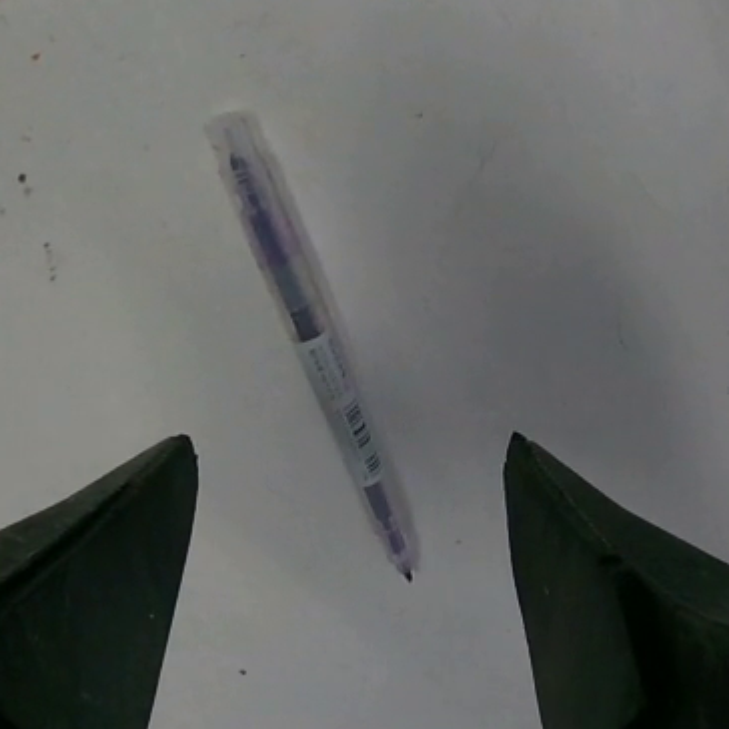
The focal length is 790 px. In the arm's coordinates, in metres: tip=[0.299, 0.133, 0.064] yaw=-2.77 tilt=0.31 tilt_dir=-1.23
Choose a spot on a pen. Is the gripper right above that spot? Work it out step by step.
Pen: pixel (253, 181)
Going straight down, the gripper lands at: (352, 320)
Gap right in the image ≈ -0.020 m
Gap up in the image ≈ 0.036 m
Image right, in the arm's axes = (cos(yaw), sin(yaw)) = (cos(-2.77), sin(-2.77)) = (-0.932, -0.363)
Image up, in the arm's axes = (-sin(yaw), cos(yaw)) = (0.363, -0.932)
Move = gap right × image right + gap up × image up = -0.020 × (-0.932, -0.363) + 0.036 × (0.363, -0.932) = (0.032, -0.026) m
New position = tip + move = (0.299, 0.133) + (0.032, -0.026) = (0.331, 0.107) m
Length of the move = √(0.032² + (-0.026)²) = 0.041 m
Lined up (within 0.02 m)? 0.041 ≥ 0.02, so no
